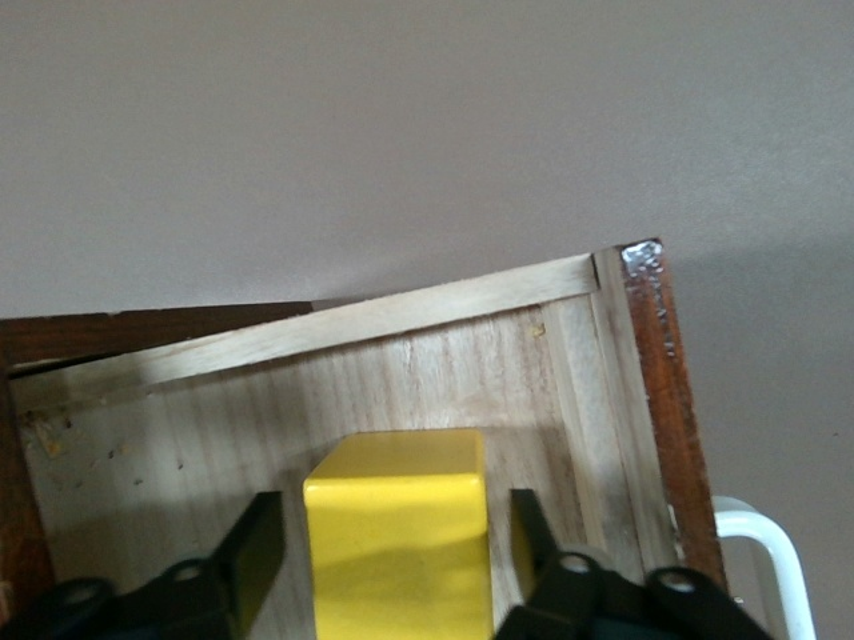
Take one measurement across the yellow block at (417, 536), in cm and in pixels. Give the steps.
Physical size ≈ 4.8 cm
Edge pixels: (309, 542), (486, 533)
Size in pixels = √((486 - 309)² + (542 - 533)²) = 177 px
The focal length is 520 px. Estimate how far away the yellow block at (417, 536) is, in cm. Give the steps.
Distance from the camera = focal length · physical size / size in pixels = 520 · 4.8 / 177 = 14.1 cm
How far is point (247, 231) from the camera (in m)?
0.313
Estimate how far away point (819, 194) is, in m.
0.266
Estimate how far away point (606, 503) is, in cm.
15.7
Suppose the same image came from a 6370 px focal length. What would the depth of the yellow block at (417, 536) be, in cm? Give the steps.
Distance from the camera = focal length · physical size / size in pixels = 6370 · 4.8 / 177 = 172.7 cm
